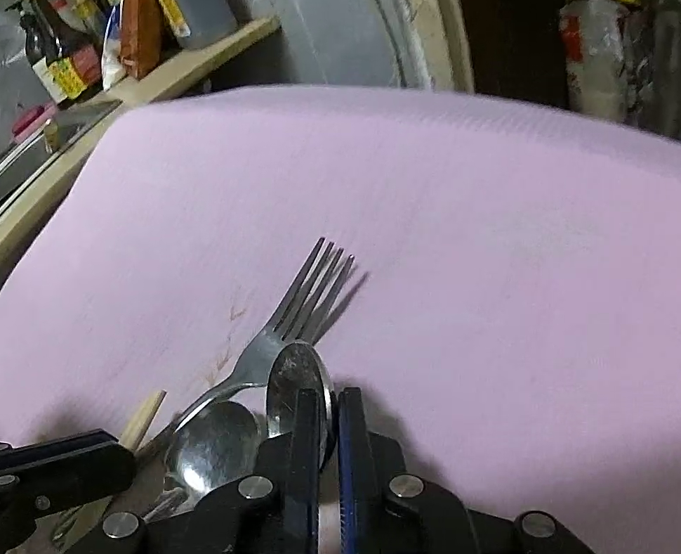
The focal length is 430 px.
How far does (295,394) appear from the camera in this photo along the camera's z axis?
0.419 feet

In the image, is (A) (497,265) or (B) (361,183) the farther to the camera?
(B) (361,183)

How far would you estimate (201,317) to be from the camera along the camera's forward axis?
7.43 inches

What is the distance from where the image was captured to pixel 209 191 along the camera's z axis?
225 mm

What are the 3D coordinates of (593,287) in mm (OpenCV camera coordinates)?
(90, 3, 134)

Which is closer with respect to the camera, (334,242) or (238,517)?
(238,517)

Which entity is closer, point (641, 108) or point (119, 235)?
point (119, 235)

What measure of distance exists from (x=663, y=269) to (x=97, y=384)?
0.816 feet

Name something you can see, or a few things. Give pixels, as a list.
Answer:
- large spoon (296,380)

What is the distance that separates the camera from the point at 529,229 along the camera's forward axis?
0.510 feet

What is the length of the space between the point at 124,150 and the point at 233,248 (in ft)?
0.47

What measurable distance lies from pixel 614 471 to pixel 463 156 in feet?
0.46

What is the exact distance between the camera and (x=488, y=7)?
0.52 meters

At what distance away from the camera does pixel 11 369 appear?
0.672 ft

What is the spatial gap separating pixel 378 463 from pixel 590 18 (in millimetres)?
1401

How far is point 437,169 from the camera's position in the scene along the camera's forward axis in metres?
0.18

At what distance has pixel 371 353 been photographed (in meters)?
0.15

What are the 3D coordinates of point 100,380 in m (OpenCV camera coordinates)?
(-0.116, 0.050, 0.182)
